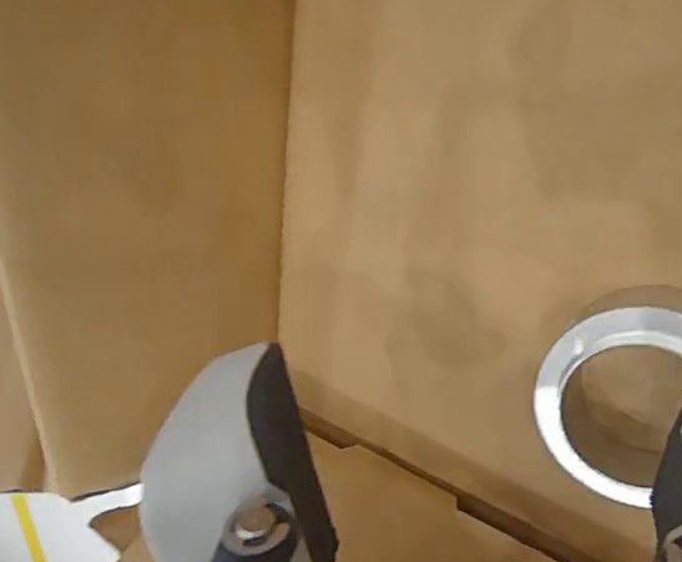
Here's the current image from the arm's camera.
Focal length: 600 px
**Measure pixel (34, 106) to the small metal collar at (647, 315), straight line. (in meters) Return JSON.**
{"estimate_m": 0.12}

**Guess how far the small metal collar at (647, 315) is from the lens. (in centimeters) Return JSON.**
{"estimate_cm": 11}

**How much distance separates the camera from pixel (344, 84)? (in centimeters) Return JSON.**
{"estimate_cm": 15}

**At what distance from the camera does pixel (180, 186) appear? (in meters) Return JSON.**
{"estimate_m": 0.15}

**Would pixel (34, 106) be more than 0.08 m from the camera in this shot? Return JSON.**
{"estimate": true}

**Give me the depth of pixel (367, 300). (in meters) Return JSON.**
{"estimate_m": 0.16}

